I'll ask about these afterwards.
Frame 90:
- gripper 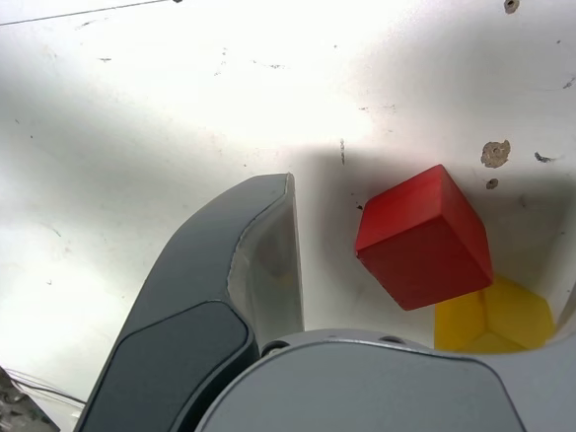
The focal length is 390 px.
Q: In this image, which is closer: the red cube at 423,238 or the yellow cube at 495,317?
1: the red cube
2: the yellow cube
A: 1
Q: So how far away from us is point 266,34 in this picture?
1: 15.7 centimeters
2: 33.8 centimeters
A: 1
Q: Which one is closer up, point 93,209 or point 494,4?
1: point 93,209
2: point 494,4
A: 2
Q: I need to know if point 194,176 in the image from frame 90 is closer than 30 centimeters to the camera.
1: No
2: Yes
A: 2
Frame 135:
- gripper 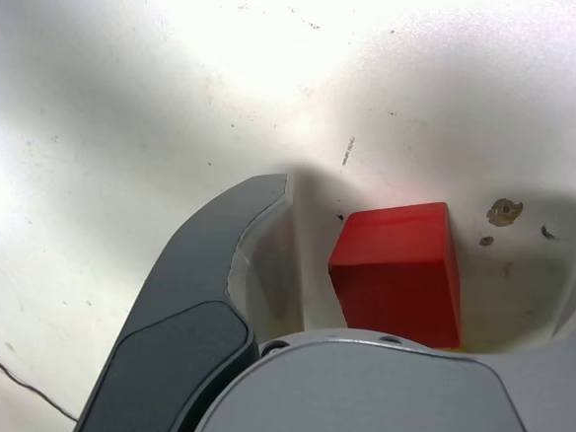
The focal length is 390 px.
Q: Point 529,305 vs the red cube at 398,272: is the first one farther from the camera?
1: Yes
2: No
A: 1
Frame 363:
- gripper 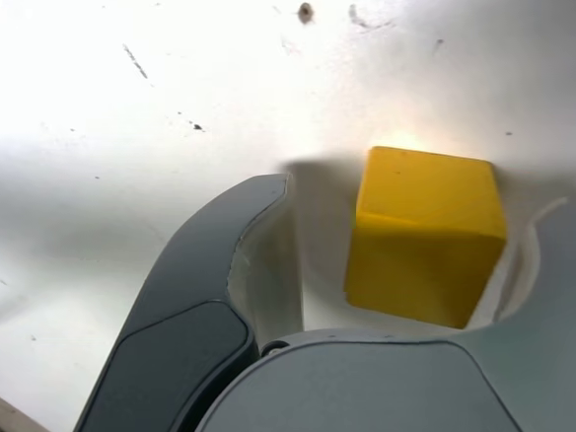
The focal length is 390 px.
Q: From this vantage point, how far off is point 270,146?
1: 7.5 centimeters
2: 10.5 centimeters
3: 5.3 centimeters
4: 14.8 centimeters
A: 4
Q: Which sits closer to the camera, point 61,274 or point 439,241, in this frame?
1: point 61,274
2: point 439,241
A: 2
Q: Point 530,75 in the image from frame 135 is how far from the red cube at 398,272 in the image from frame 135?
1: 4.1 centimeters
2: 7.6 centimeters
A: 2
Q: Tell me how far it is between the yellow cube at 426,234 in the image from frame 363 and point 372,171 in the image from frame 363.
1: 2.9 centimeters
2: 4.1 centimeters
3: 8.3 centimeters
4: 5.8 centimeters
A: 1
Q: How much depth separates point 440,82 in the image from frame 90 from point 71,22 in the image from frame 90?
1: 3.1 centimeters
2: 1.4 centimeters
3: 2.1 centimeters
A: 1
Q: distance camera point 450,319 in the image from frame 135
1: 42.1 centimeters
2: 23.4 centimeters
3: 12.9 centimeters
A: 3
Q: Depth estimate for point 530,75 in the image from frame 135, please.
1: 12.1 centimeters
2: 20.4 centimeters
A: 1
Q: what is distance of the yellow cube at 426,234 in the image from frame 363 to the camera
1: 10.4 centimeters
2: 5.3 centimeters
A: 1
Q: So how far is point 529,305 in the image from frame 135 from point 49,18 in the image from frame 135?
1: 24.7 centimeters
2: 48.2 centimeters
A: 1
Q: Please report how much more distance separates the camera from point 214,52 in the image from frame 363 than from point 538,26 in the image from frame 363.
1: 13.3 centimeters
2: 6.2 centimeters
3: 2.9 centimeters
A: 3
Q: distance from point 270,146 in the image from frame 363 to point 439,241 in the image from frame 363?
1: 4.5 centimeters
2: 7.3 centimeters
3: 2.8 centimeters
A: 2
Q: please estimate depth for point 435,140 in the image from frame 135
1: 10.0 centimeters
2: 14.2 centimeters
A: 2
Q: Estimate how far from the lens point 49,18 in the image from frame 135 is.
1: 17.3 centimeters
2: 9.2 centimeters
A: 1
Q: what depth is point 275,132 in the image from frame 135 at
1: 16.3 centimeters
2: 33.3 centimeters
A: 1
